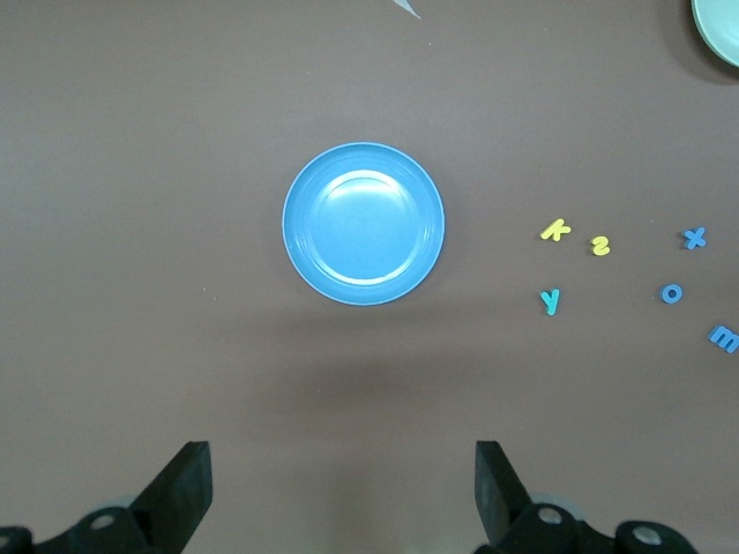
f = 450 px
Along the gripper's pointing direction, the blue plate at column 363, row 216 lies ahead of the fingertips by 408 millimetres.
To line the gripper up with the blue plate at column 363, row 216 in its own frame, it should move 3 millimetres left and 109 millimetres up.
